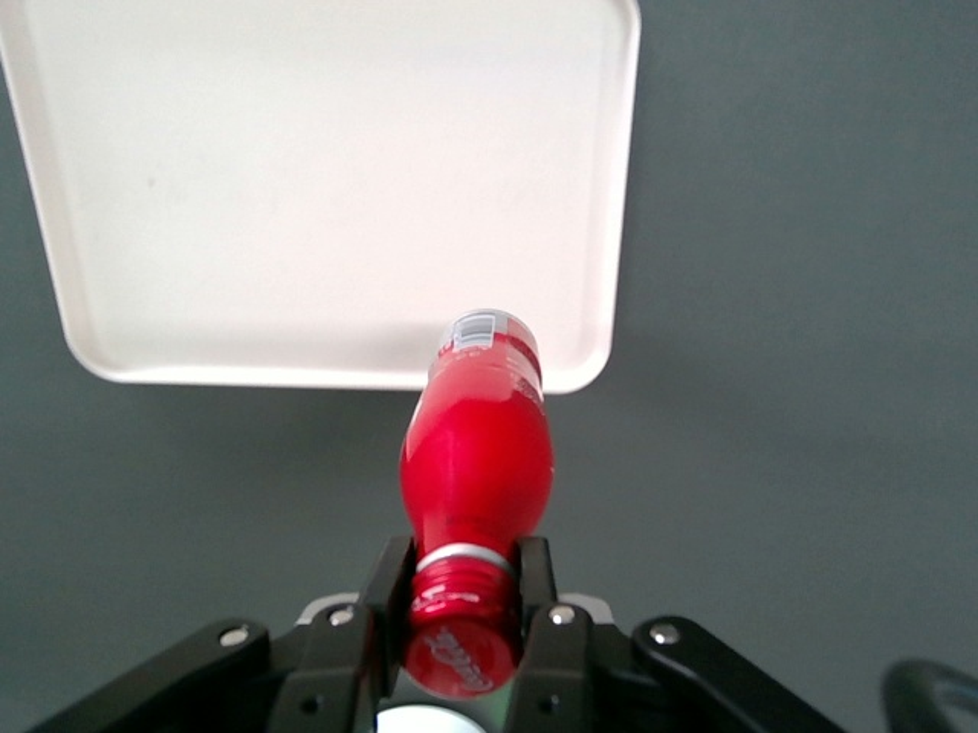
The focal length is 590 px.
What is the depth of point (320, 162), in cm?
38.5
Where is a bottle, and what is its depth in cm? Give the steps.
Pixel: (477, 454)
Edge pixels: (405, 503), (544, 503)
Size in the image = 544 - 405 = 139 px
True size: about 4.3 cm
Depth = focal length * true size / size in the image = 590 * 4.3 / 139 = 18.3 cm
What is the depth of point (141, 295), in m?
0.410
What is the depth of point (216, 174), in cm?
38.5
